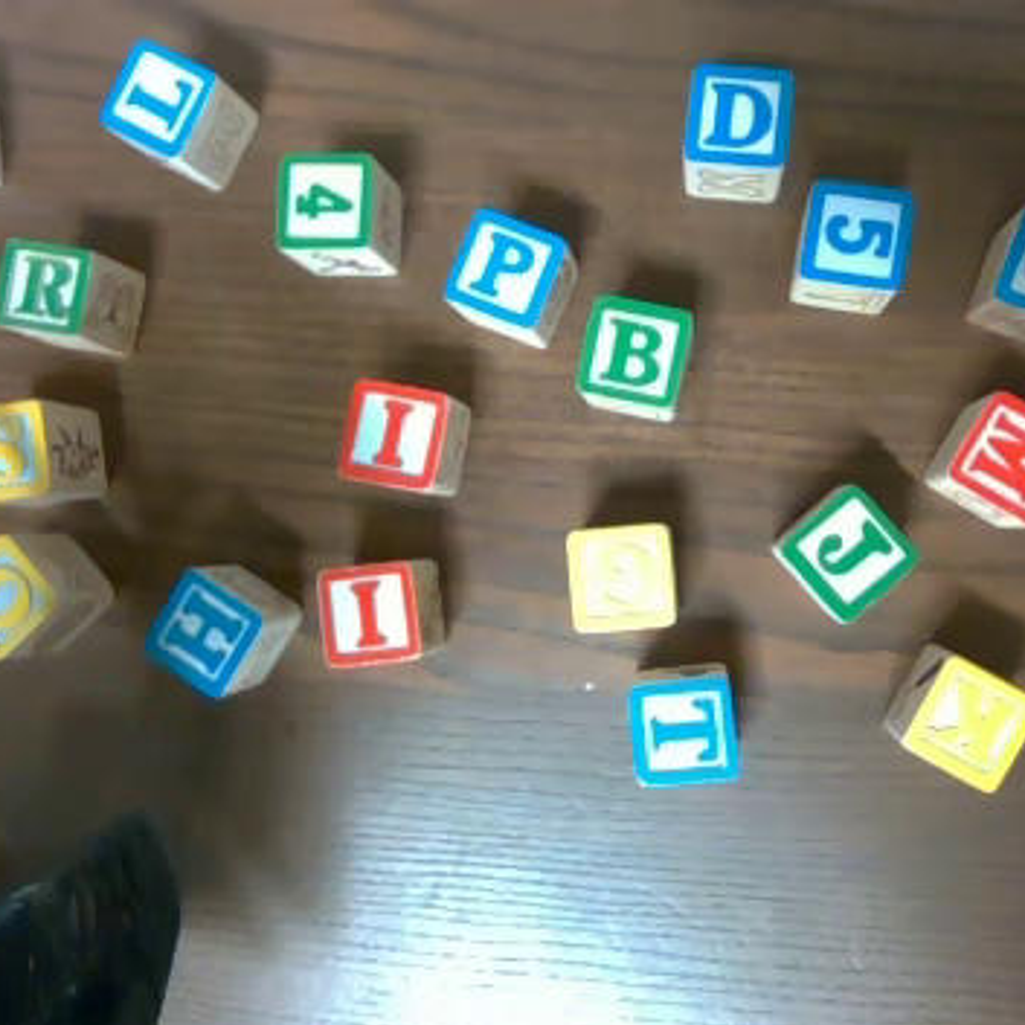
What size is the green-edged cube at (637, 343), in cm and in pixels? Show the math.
Actual size ≈ 3.3 cm
Edge pixels: (623, 410), (647, 302)
Size in the image = √((647 − 623)² + (410 − 302)²) = 111 px
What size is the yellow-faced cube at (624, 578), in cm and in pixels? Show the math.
Actual size ≈ 3.0 cm
Edge pixels: (569, 583), (671, 574)
Size in the image = √((671 − 569)² + (583 − 574)²) = 102 px
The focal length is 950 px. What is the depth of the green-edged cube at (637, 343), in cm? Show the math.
Distance from the camera = focal length × actual size ÷ size in the image = 950 × 3.3 ÷ 111 = 28.2 cm
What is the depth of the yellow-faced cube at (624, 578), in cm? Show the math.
Distance from the camera = focal length × actual size ÷ size in the image = 950 × 3.0 ÷ 102 = 27.9 cm
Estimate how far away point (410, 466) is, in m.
0.28
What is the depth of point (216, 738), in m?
0.32
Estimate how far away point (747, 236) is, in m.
0.31
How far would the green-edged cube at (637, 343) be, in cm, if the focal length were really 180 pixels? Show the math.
Distance from the camera = focal length × actual size ÷ size in the image = 180 × 3.3 ÷ 111 = 5.4 cm
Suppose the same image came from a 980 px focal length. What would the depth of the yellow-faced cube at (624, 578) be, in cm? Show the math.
Distance from the camera = focal length × actual size ÷ size in the image = 980 × 3.0 ÷ 102 = 28.8 cm
